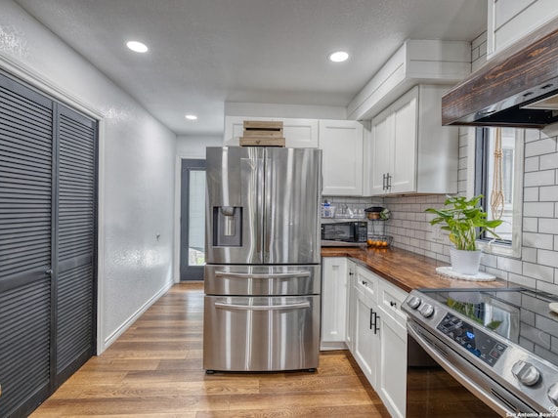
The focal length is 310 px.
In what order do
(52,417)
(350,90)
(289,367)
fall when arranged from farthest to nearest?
(350,90) → (289,367) → (52,417)

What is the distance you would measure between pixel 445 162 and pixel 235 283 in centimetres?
177

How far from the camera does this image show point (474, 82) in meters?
1.19

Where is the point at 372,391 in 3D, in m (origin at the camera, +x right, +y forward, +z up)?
(0.67, 2.20, -1.30)

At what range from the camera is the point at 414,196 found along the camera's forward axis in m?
2.72

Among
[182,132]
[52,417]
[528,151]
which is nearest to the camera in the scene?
[528,151]

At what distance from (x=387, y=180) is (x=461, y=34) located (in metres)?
1.13

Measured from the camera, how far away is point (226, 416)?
1927mm

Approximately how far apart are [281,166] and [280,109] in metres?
1.16

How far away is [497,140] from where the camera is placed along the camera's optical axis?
190cm

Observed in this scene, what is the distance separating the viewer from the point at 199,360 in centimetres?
259

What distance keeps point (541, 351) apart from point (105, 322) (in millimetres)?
3025

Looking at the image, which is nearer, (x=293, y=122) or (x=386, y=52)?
(x=386, y=52)

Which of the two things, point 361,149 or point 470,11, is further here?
point 361,149

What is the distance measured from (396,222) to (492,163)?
3.97ft

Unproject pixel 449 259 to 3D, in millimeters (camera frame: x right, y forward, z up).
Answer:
(1221, 2225, -361)

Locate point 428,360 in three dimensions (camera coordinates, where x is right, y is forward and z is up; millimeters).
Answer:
(606, 1256, -616)

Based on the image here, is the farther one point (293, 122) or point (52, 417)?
point (293, 122)

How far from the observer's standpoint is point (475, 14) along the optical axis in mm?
1799

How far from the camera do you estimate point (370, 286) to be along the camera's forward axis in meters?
2.13

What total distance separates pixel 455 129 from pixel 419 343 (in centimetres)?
156

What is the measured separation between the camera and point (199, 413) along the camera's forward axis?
1950mm

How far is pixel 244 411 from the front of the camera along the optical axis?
1.97 meters
